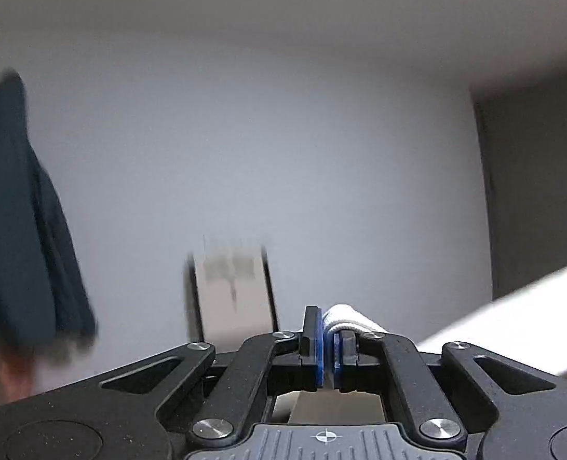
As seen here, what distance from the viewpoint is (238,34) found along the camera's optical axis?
1.746m

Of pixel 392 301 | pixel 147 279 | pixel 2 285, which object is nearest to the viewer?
pixel 2 285

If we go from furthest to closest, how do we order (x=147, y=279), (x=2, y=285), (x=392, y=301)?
(x=392, y=301), (x=147, y=279), (x=2, y=285)

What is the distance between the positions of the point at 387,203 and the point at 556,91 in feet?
4.487

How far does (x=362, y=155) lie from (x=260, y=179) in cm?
61.5

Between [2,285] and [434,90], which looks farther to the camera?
[434,90]

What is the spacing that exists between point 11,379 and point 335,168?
5.763ft

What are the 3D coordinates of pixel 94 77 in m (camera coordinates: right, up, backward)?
(-0.850, 0.662, -1.487)

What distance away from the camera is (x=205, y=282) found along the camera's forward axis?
159.8 cm

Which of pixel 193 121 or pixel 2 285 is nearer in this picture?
pixel 2 285

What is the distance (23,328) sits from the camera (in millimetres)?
966

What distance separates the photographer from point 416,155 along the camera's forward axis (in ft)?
7.343

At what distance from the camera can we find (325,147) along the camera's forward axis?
1.988 meters

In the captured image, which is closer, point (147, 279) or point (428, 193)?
point (147, 279)

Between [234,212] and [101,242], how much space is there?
61.1cm

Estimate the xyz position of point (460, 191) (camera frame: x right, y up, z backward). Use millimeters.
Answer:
(1154, 255, -2360)

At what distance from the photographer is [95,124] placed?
4.886 ft

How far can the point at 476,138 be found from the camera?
8.248 ft

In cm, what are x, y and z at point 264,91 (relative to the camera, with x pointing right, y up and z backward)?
(-10.4, 69.3, -186.9)

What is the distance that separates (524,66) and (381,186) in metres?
1.349

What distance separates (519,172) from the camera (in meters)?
2.213

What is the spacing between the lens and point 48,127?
1389 mm

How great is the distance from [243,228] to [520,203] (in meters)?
1.786
